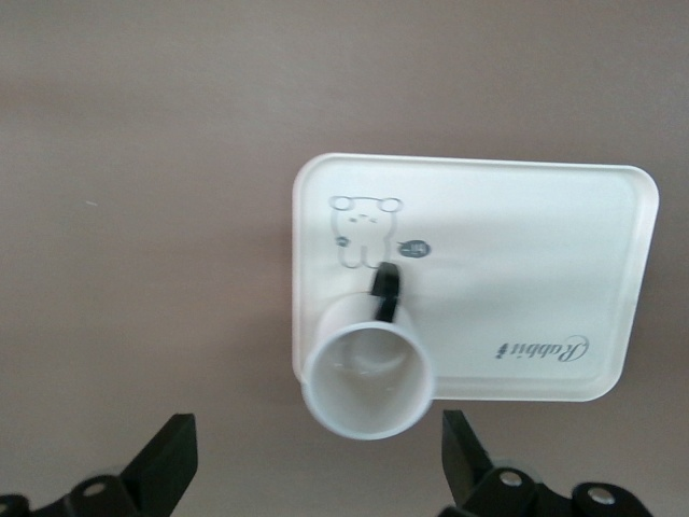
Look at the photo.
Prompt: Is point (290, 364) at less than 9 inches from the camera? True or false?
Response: false

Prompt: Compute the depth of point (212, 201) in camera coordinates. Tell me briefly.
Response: Roughly 14.0 inches.

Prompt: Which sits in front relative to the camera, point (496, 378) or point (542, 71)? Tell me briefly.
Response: The closer one is point (542, 71).

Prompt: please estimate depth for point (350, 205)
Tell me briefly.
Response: Roughly 14.0 inches from the viewpoint.

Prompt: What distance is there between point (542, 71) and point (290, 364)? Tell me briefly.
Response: My estimate is 13.1 inches.

